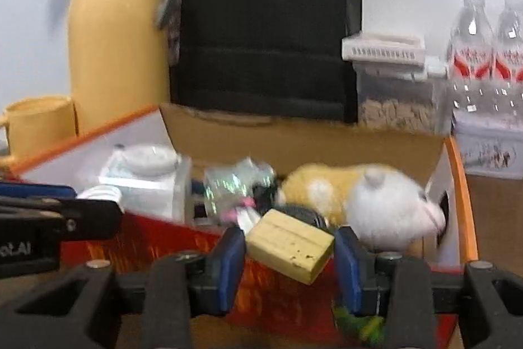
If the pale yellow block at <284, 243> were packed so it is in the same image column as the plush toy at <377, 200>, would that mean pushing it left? No
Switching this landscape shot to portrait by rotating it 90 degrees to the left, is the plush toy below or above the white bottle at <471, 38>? Below
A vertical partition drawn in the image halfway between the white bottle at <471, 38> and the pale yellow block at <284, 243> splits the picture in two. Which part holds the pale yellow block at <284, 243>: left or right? Left
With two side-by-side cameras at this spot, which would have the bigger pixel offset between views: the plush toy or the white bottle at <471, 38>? The plush toy
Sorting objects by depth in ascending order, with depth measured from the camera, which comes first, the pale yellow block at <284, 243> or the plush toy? The pale yellow block
